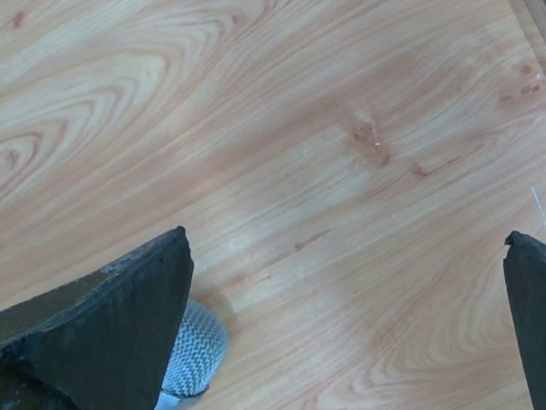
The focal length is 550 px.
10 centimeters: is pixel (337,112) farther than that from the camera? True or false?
true

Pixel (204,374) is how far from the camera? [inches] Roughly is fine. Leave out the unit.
11

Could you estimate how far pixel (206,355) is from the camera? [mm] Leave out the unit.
281

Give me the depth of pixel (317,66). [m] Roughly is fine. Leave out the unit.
0.30

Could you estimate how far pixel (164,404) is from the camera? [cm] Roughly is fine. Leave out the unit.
27

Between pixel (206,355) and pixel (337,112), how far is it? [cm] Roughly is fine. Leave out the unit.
14

